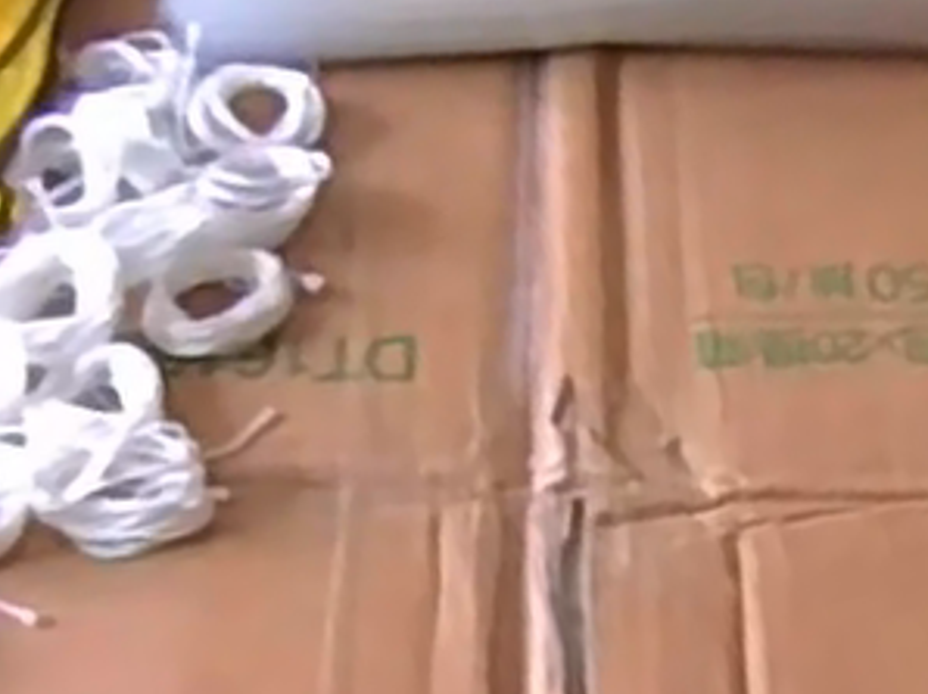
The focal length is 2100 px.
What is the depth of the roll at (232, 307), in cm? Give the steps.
Edge pixels: (138, 303), (294, 303)
Physical size ≈ 3.2 cm
Size in the image = 294 - 138 = 156 px
Depth = focal length × physical size / size in the image = 2100 × 3.2 / 156 = 43.1 cm
